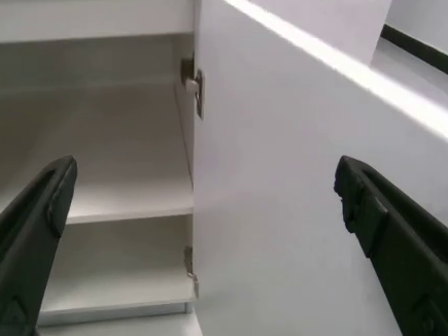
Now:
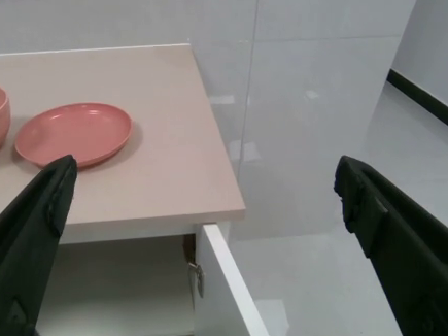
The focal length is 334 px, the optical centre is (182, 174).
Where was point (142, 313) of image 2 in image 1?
[135, 193]
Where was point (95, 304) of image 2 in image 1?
[81, 186]
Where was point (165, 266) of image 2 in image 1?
[161, 154]
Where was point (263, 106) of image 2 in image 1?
hidden
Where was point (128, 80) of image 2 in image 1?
out of view
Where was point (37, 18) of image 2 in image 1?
out of view
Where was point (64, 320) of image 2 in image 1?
hidden
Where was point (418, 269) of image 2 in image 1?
on the gripper
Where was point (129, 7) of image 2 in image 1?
out of view
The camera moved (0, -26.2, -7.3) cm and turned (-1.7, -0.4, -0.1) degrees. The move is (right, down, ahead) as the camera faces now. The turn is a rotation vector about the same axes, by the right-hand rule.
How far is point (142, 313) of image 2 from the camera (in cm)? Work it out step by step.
Same point in image 1: (135, 193)
Lens distortion: small
Corrected for the turn = (135, 193) rotated by (1.7, 0.4, 0.1) degrees = (137, 183)
Parallax in y = 183 - 313 = -130 px
Pixels from centre = 183 - 174 = 9 px
Depth = (focal length * move down - pixels from centre * move ahead) / parallax = (334 * (-26.2) - 9 * (-7.3)) / (-130) = (-8750.8 - (-65.7)) / (-130) = -8685.1 / (-130) = 66.8 cm
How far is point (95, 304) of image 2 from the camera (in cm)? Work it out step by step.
Same point in image 1: (81, 186)
Lens distortion: small
Corrected for the turn = (81, 186) rotated by (1.7, 0.4, 0.1) degrees = (84, 176)
Parallax in y = 176 - 304 = -128 px
Pixels from centre = 176 - 174 = 2 px
Depth = (focal length * move down - pixels from centre * move ahead) / parallax = (334 * (-26.2) - 2 * (-7.3)) / (-128) = (-8750.8 - (-14.6)) / (-128) = -8736.2 / (-128) = 68.3 cm
